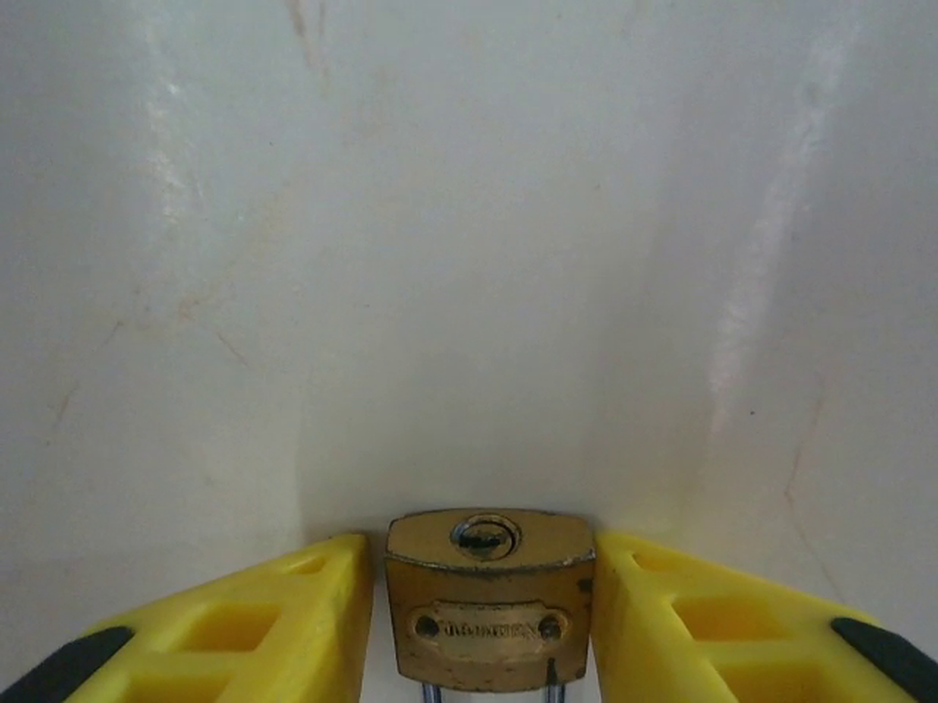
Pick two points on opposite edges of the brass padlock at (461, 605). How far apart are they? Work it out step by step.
True size ≈ 2.9 cm
Edge pixels: (390, 605), (592, 605)
Size in the image = 592 - 390 = 202 px
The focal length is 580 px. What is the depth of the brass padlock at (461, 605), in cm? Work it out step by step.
Depth = focal length × true size / size in the image = 580 × 2.9 / 202 = 8.3 cm
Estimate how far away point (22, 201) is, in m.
0.07
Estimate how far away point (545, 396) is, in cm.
8.0
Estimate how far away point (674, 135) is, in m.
0.07
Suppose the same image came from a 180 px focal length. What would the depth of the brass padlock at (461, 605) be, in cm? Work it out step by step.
Depth = focal length × true size / size in the image = 180 × 2.9 / 202 = 2.6 cm
